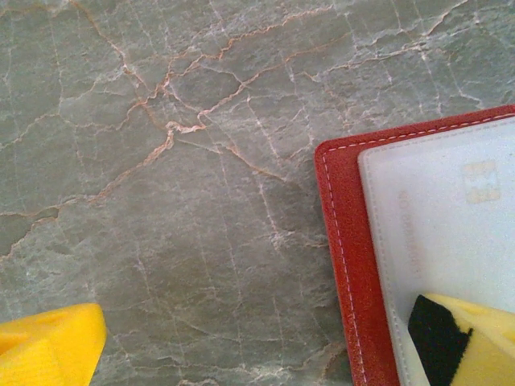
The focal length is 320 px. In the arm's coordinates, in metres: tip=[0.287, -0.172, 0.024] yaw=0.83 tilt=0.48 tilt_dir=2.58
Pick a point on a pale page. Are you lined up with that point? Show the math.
Pale page: pixel (442, 217)
Going straight down, the gripper lands at: (262, 295)
Gap right in the image ≈ 0.055 m
Gap up in the image ≈ 0.026 m
Image right, in the arm's axes = (cos(yaw), sin(yaw)) = (cos(0.83), sin(0.83)) = (0.675, 0.738)
Image up, in the arm's axes = (-sin(yaw), cos(yaw)) = (-0.738, 0.675)
Move = gap right × image right + gap up × image up = 0.055 × (0.675, 0.738) + 0.026 × (-0.738, 0.675) = (0.018, 0.058) m
Target = tip + move = (0.287, -0.172) + (0.018, 0.058) = (0.305, -0.114) m
Length of the move = √(0.018² + 0.058²) = 0.061 m
Lined up (within 0.02 m)? 0.061 ≥ 0.02, so no
